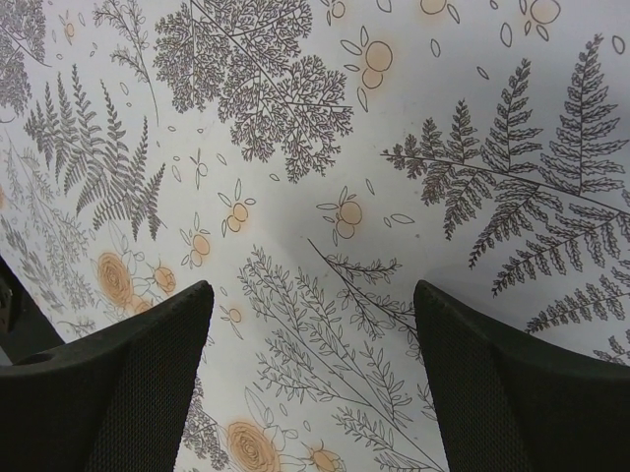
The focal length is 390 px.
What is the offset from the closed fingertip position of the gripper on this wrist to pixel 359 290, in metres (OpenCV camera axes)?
(0.021, 0.003, 0.018)

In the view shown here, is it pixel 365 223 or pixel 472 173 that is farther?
pixel 365 223

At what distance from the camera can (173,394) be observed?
10.8 centimetres

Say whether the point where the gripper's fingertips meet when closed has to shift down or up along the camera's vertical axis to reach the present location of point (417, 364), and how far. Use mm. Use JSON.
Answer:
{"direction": "down", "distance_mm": 32}

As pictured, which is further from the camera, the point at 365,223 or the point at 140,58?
the point at 140,58

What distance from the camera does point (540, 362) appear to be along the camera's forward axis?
0.072m

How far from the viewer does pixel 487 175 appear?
13.0 centimetres

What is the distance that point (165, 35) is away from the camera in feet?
0.630

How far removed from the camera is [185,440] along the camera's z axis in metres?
0.268

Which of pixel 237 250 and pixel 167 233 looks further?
pixel 167 233

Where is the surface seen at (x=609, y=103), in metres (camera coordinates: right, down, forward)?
(0.084, -0.039, 0.109)

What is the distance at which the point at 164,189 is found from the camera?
21.8 cm

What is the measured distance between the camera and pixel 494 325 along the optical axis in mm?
98

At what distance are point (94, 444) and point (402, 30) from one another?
0.146m

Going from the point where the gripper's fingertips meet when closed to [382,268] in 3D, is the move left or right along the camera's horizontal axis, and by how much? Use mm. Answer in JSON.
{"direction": "right", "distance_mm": 29}

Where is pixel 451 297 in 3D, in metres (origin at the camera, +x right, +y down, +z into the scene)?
(0.044, 0.018, 0.124)

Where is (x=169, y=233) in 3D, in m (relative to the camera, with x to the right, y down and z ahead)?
(-0.085, -0.004, 0.225)

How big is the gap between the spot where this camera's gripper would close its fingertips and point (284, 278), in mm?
40

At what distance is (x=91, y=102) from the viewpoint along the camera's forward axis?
0.777 ft

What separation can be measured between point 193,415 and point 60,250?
0.549 ft

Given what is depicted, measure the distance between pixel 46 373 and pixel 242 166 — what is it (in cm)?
13.7

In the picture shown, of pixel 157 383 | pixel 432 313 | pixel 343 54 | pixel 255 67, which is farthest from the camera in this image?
pixel 255 67

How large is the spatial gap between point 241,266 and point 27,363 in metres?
0.129

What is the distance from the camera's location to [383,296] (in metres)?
0.162

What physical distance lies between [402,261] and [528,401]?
8.8cm

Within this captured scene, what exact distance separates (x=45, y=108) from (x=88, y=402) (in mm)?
273

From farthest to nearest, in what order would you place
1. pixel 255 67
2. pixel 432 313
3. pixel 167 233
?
pixel 167 233 > pixel 255 67 > pixel 432 313
